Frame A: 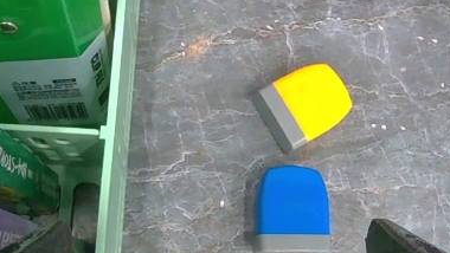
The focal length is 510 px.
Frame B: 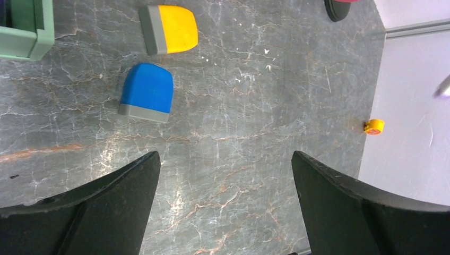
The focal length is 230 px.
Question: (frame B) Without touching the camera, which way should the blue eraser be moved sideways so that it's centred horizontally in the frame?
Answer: right

